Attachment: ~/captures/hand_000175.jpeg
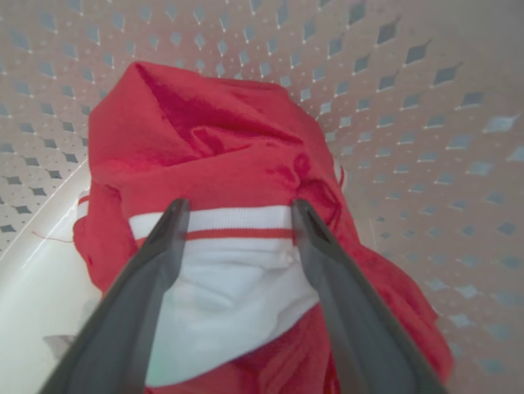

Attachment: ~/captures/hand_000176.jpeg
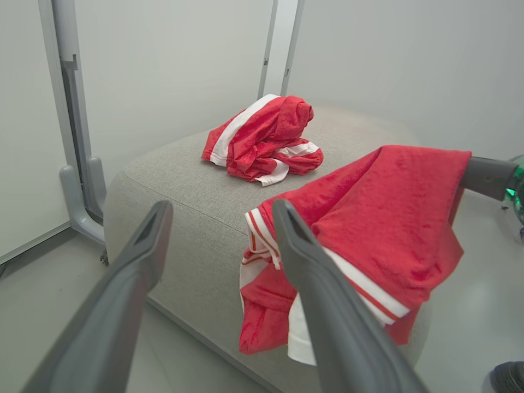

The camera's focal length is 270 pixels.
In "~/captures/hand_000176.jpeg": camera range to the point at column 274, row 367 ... 39.9 cm
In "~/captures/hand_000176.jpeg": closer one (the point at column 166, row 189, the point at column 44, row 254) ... the point at column 166, row 189
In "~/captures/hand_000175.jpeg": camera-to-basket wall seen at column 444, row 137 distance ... 10.0 cm
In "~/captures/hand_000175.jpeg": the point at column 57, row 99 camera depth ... 12.4 cm
